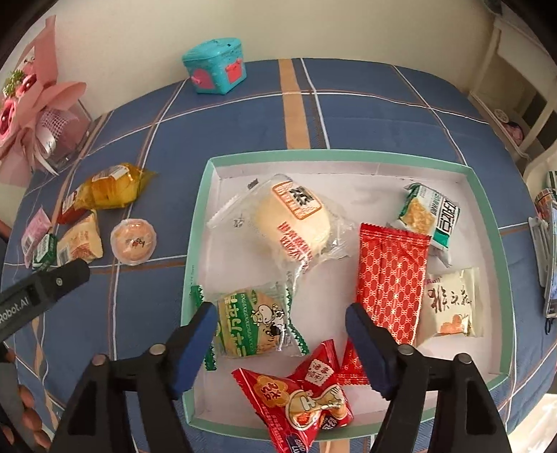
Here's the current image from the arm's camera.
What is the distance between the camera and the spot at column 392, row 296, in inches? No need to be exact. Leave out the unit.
5
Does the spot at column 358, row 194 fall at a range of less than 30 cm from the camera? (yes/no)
Yes.
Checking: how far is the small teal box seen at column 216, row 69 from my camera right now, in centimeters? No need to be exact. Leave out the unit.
26
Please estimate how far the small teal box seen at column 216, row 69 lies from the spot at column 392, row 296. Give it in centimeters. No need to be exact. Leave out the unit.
36
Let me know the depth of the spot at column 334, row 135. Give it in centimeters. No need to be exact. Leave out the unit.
24
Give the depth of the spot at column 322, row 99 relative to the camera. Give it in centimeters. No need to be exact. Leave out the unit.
27
